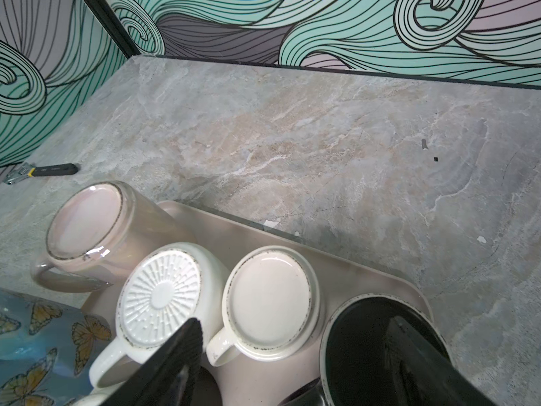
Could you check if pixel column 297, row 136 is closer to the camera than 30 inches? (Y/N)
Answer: Y
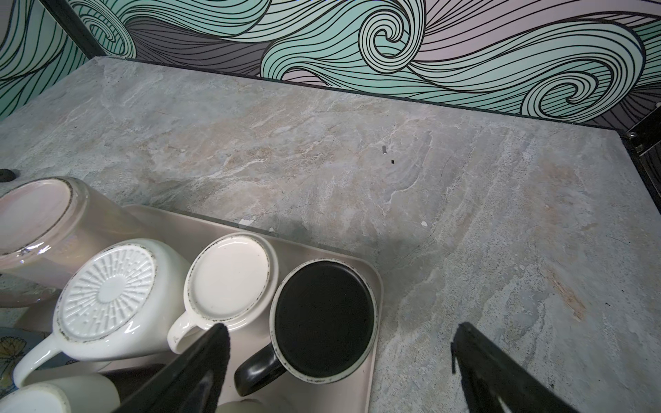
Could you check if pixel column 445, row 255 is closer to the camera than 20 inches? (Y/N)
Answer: Y
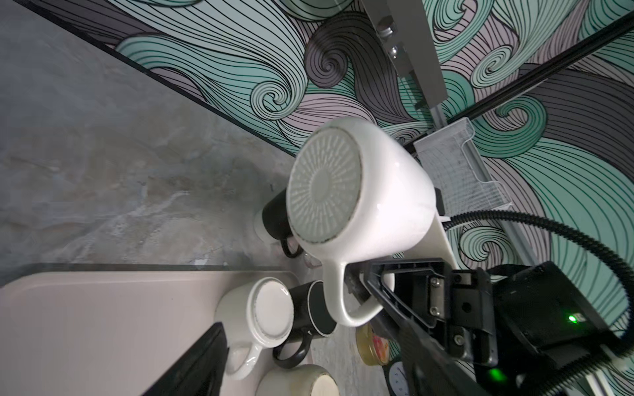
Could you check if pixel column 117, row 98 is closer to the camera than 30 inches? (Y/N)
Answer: Y
